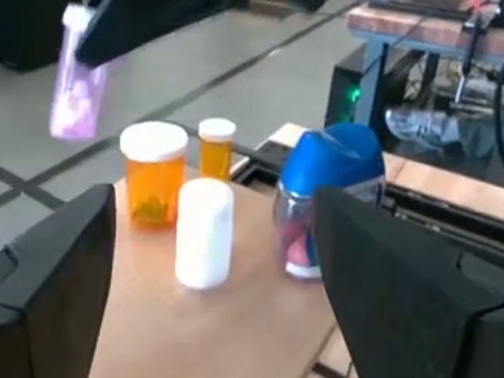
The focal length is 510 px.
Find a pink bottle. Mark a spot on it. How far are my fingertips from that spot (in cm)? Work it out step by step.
Where the fingertips would meet: pixel (225, 211), depth ≈ 11.0 cm
Pink bottle: pixel (72, 99), depth ≈ 24.2 cm
Ahead = object depth - fingertip depth = 24.2 - 11.0 = 13.2 cm
Right of the fingertips ≈ -6.1 cm
Down from the fingertips ≈ -3.0 cm
Straight-line distance = sqrt(ahead^2 + right^2 + down^2) = sqrt(13.2^2 + (-6.1)^2 + (-3.0)^2) = 14.8 cm
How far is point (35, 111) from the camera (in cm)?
269.7
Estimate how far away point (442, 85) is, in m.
2.113
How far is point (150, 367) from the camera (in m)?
0.257
